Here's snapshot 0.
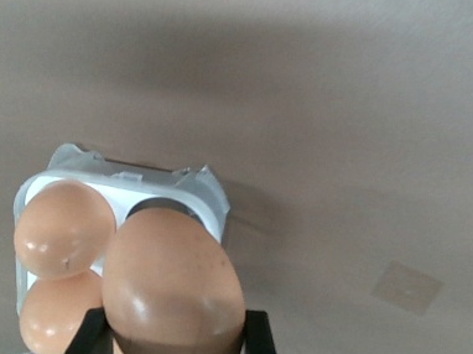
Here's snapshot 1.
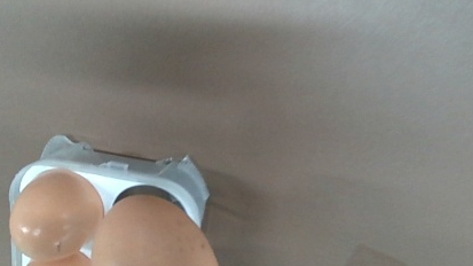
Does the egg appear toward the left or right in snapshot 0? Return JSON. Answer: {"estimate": "left"}
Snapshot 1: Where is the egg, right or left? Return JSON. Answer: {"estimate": "left"}
